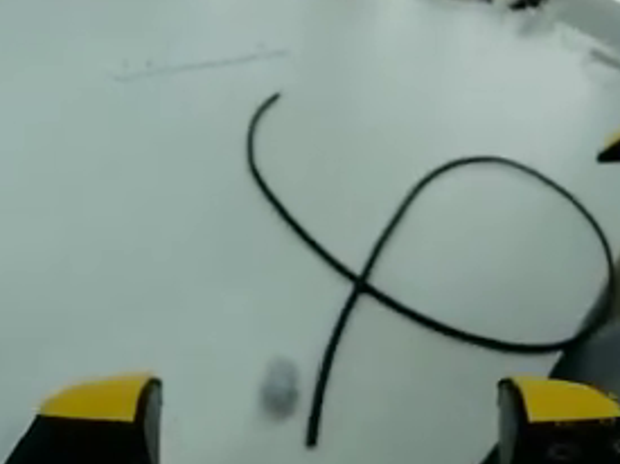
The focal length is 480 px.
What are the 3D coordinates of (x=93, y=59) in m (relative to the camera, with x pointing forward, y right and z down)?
(0.590, -0.308, -0.233)

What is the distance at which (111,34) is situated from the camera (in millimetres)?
666

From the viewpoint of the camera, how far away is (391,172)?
0.52 m

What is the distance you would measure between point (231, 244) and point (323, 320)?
10.1 cm

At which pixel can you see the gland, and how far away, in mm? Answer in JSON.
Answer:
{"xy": [276, 388], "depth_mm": 295}

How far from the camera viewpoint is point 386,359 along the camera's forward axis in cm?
32.9

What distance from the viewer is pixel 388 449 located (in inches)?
10.82

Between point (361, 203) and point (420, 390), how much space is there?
0.20 metres

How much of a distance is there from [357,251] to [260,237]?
3.30 inches

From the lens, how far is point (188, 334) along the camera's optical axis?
1.027ft

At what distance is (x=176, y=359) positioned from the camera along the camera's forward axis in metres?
0.29

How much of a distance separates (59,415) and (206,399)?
202mm

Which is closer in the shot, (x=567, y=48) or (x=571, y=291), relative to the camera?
(x=571, y=291)

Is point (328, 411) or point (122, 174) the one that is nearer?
point (328, 411)

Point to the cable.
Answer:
(361, 282)

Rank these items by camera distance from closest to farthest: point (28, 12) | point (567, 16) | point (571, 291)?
point (571, 291)
point (28, 12)
point (567, 16)

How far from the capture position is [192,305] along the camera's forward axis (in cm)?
33.1

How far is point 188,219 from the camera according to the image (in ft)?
1.30

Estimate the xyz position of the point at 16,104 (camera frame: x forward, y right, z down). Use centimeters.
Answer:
(46.8, -34.6, -13.7)
